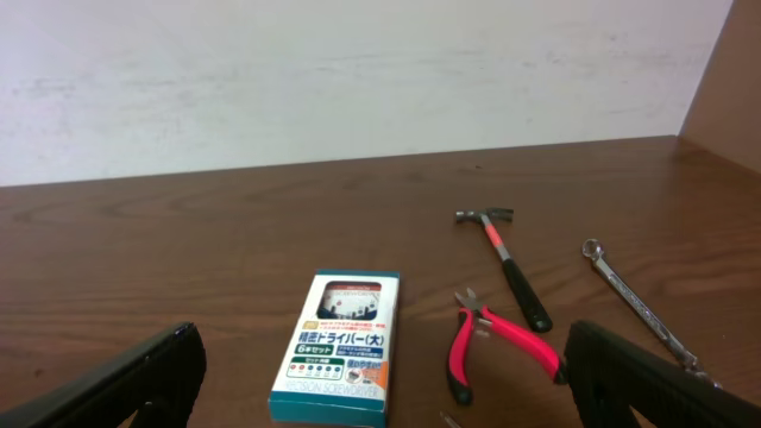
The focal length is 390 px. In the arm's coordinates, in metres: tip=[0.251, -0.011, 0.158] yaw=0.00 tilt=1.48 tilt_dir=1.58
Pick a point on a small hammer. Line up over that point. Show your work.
Small hammer: at (538, 319)
Going straight down, the gripper lands: below the image
Error right in the image ≈ 0.116 m
Error up in the image ≈ 0.159 m
Image right, in the arm's axes = (cos(yaw), sin(yaw)) = (cos(0.00), sin(0.00)) = (1.000, 0.000)
Image up, in the arm's axes = (-sin(yaw), cos(yaw)) = (0.000, 1.000)
Move = error right · image right + error up · image up = 0.116 · (1.000, 0.000) + 0.159 · (0.000, 1.000) = (0.116, 0.159) m
Target = tip + move = (0.251, -0.011) + (0.116, 0.159) = (0.367, 0.148) m
Length of the move = √(0.116² + 0.159²) = 0.197 m
Lined up before moving (within 0.02 m)? 0.197 ≥ 0.02, so no
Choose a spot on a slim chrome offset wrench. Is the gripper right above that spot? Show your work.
Slim chrome offset wrench: at (592, 251)
Going straight down, the gripper lands: below the image
Error right in the image ≈ 0.205 m
Error up in the image ≈ 0.254 m
Image right, in the arm's axes = (cos(yaw), sin(yaw)) = (cos(0.00), sin(0.00)) = (1.000, 0.000)
Image up, in the arm's axes = (-sin(yaw), cos(yaw)) = (0.000, 1.000)
Move = error right · image right + error up · image up = 0.205 · (1.000, 0.000) + 0.254 · (0.000, 1.000) = (0.205, 0.254) m
Target = tip + move = (0.251, -0.011) + (0.205, 0.254) = (0.456, 0.243) m
Length of the move = √(0.205² + 0.254²) = 0.326 m
Lined up (within 0.02 m)? 0.326 ≥ 0.02, so no
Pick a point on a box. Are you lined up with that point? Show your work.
Box: at (331, 381)
Going straight down, the gripper lands: below the image
Error right in the image ≈ -0.042 m
Error up in the image ≈ 0.101 m
Image right, in the arm's axes = (cos(yaw), sin(yaw)) = (cos(0.00), sin(0.00)) = (1.000, 0.000)
Image up, in the arm's axes = (-sin(yaw), cos(yaw)) = (0.000, 1.000)
Move = error right · image right + error up · image up = -0.042 · (1.000, 0.000) + 0.101 · (0.000, 1.000) = (-0.042, 0.101) m
Target = tip + move = (0.251, -0.011) + (-0.042, 0.101) = (0.209, 0.090) m
Length of the move = √((-0.042)² + 0.101²) = 0.109 m
Lined up (within 0.02 m)? 0.109 ≥ 0.02, so no
